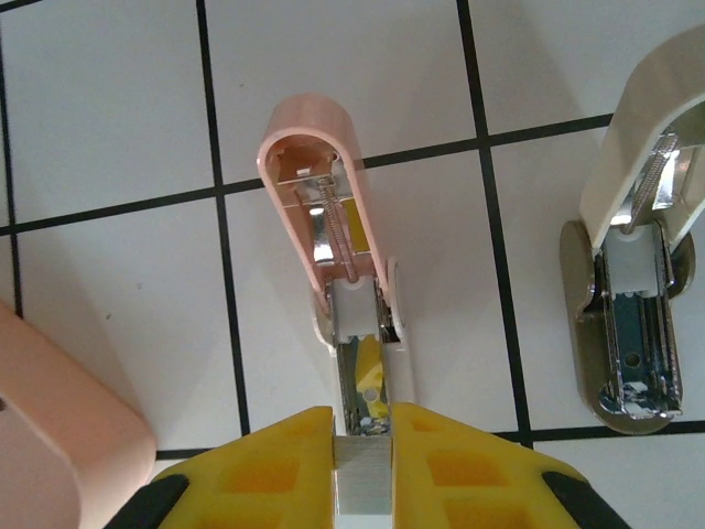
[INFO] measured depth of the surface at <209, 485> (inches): 2.4
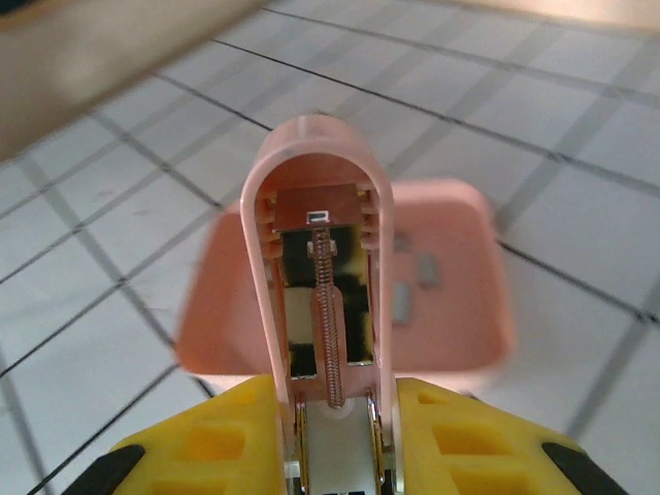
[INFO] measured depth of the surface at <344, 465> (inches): 3.1
